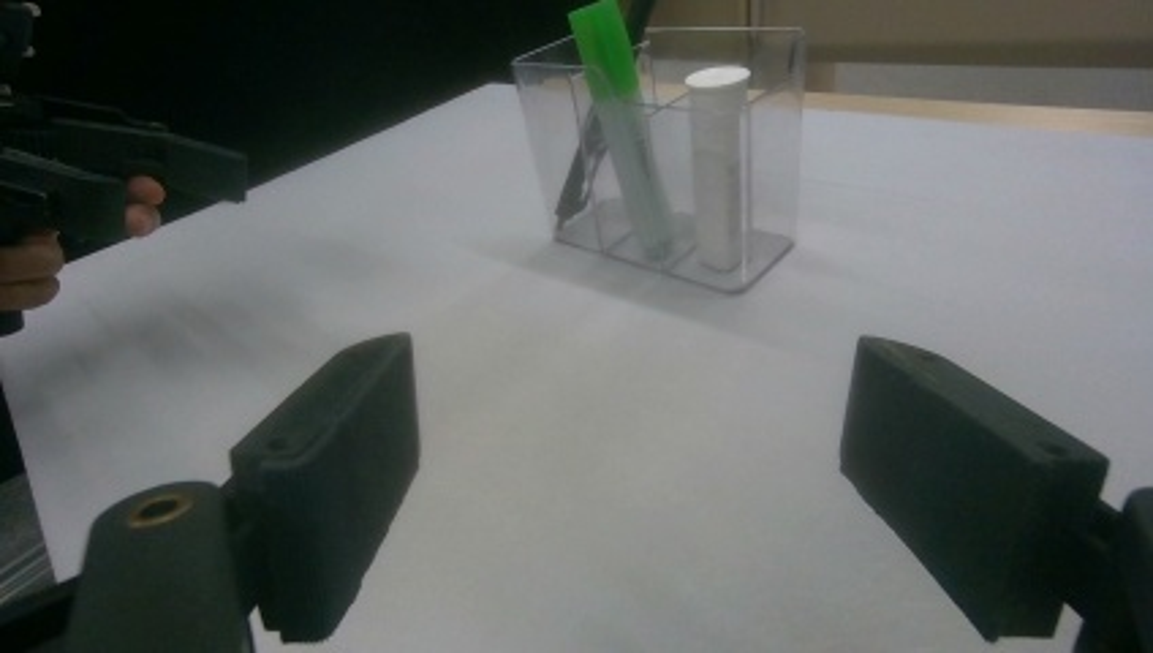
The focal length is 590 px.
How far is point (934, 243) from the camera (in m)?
0.280
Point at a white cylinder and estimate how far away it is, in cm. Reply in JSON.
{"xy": [719, 85], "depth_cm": 23.8}
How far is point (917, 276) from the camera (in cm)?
26.3
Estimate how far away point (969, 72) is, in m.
1.455
